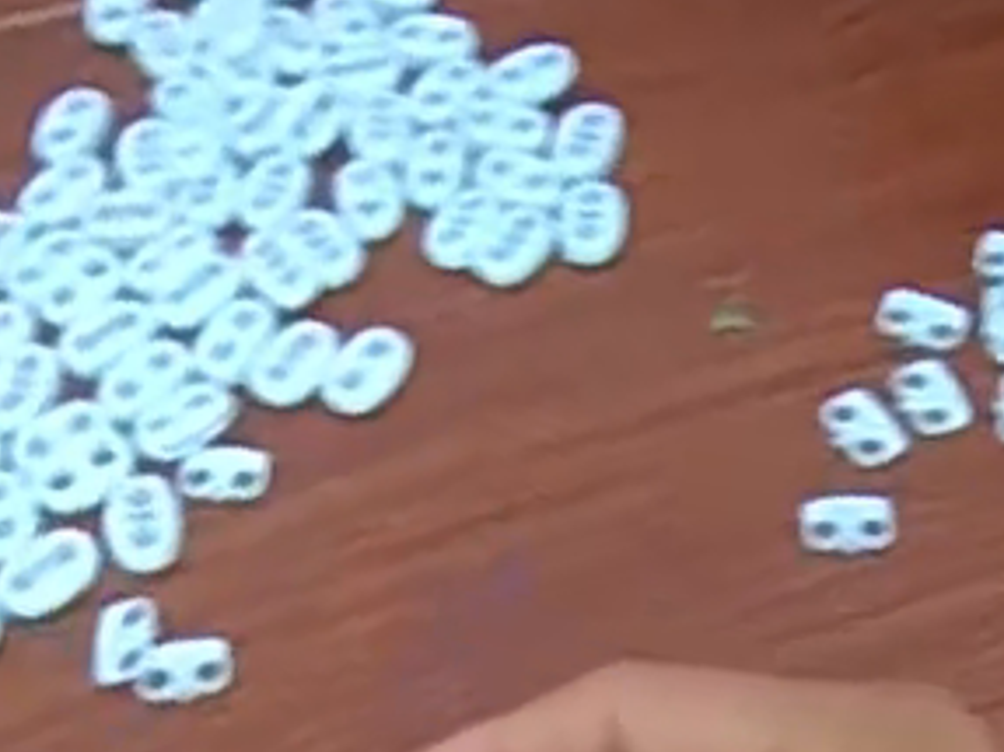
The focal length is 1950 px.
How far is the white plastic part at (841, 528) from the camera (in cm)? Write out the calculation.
Edge pixels: (797, 525), (897, 525)
True span: about 2.1 cm
Span in pixels = 897 - 797 = 100 px
Depth = focal length * true span / span in pixels = 1950 * 2.1 / 100 = 41.0 cm
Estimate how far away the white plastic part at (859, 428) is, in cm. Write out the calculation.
Edge pixels: (836, 394), (886, 465)
True span: about 1.9 cm
Span in pixels = sqrt((886 - 836)^2 + (465 - 394)^2) = 87 px
Depth = focal length * true span / span in pixels = 1950 * 1.9 / 87 = 42.6 cm
